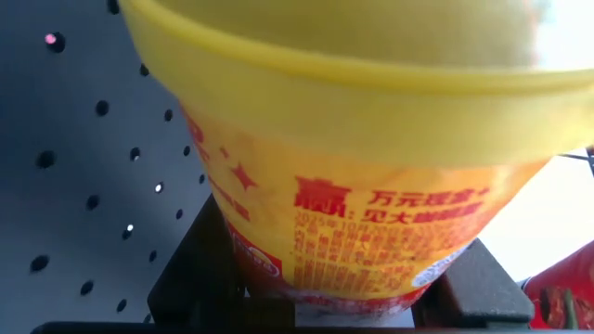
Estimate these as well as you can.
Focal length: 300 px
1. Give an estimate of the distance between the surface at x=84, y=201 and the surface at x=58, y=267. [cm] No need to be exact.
2
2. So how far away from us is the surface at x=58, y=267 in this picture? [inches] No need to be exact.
4
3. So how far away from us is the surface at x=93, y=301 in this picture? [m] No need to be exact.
0.11
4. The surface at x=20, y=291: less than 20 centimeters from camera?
Yes
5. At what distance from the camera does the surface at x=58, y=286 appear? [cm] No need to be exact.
10
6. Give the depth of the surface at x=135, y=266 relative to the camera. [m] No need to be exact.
0.13
